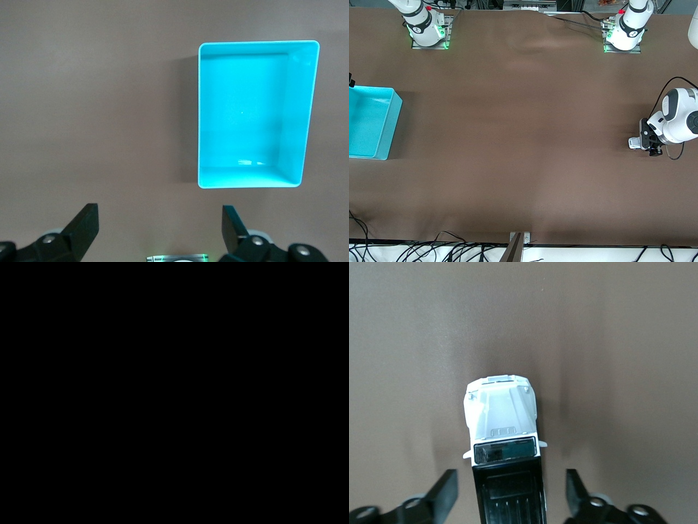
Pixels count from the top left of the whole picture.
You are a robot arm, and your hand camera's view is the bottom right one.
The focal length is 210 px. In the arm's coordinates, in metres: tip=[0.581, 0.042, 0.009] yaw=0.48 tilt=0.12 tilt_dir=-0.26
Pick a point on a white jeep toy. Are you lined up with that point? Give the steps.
White jeep toy: pixel (504, 447)
Spot straight below the gripper: (511, 475)
Offset right in the image: about -0.005 m
Offset up in the image: about 0.034 m
Image right, in the arm's axes = (cos(yaw), sin(yaw)) = (cos(0.48), sin(0.48)) = (0.887, 0.462)
Image up, in the arm's axes = (-sin(yaw), cos(yaw)) = (-0.462, 0.887)
Move = offset right * image right + offset up * image up = -0.005 * (0.887, 0.462) + 0.034 * (-0.462, 0.887) = (-0.020, 0.028) m
Goal = tip + move = (0.581, 0.042) + (-0.020, 0.028) = (0.561, 0.070) m
Distance to move = sqrt((-0.020)^2 + 0.028^2) = 0.034 m
Lined up (within 0.02 m)? 0.034 >= 0.02, so no
